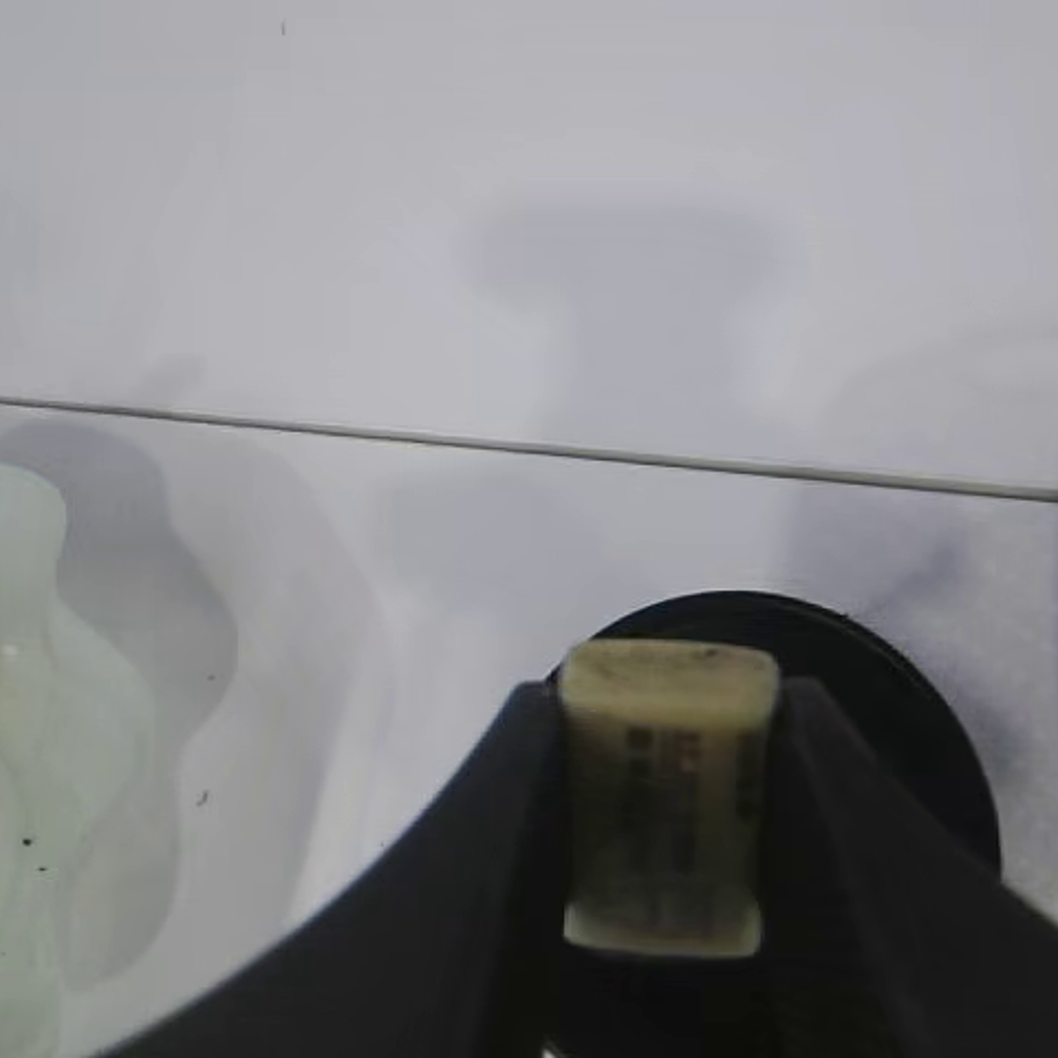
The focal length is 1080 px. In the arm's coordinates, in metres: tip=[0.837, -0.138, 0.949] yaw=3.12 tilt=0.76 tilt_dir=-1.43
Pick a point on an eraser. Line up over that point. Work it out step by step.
Eraser: pixel (666, 792)
Spot straight below the gripper: (659, 712)
Error right in the picture: about 0.002 m
Error up in the picture: about -0.009 m
Picture right, in the arm's axes = (cos(yaw), sin(yaw)) = (cos(3.12), sin(3.12)) = (-1.000, 0.022)
Picture up, in the arm's axes = (-sin(yaw), cos(yaw)) = (-0.022, -1.000)
Move = error right * picture right + error up * picture up = 0.002 * (-1.000, 0.022) + (-0.009) * (-0.022, -1.000) = (-0.002, 0.009) m
Goal = tip + move = (0.837, -0.138) + (-0.002, 0.009) = (0.835, -0.129) m
Length of the move = sqrt((-0.002)^2 + 0.009^2) = 0.009 m
Lined up before the move (within 0.02 m)? 0.009 < 0.02, so yes
